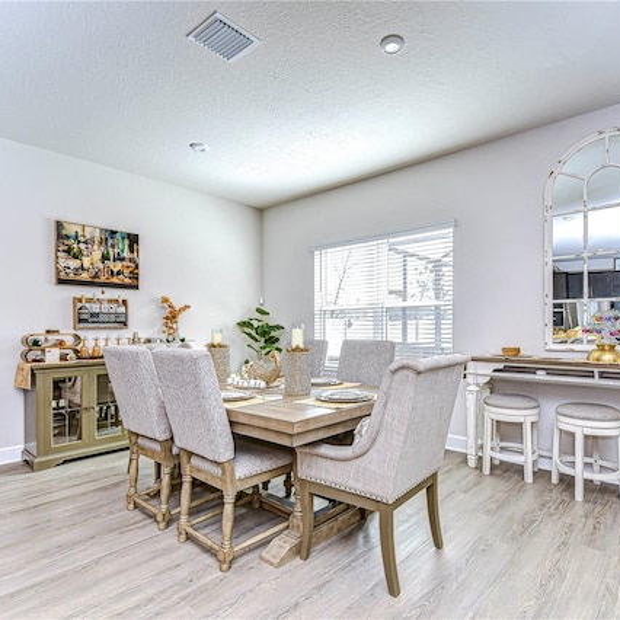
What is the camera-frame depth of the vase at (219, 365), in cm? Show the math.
Edges: (209, 344), (224, 386)
True size across the view ≈ 29.1 cm
Apparent size = √((224 − 209)² + (386 − 344)²) = 45 px
Focal length ≈ 420 px
Depth = focal length × true size ÷ apparent size = 420 × 29.1 ÷ 45 = 271.6 cm
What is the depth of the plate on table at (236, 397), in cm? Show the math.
Edges: (221, 396), (254, 396)
True size across the view ≈ 18.1 cm
Apparent size = 254 − 221 = 33 px
Depth = focal length × true size ÷ apparent size = 420 × 18.1 ÷ 33 = 230.4 cm
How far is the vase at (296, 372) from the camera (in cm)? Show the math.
Edges: (296, 349), (299, 397)
True size across the view ≈ 27.6 cm
Apparent size = √((299 − 296)² + (397 − 349)²) = 48 px
Depth = focal length × true size ÷ apparent size = 420 × 27.6 ÷ 48 = 241.5 cm
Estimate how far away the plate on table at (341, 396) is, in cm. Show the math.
Edges: (316, 396), (373, 396)
True size across the view ≈ 31.2 cm
Apparent size = 373 − 316 = 57 px
Depth = focal length × true size ÷ apparent size = 420 × 31.2 ÷ 57 = 229.9 cm
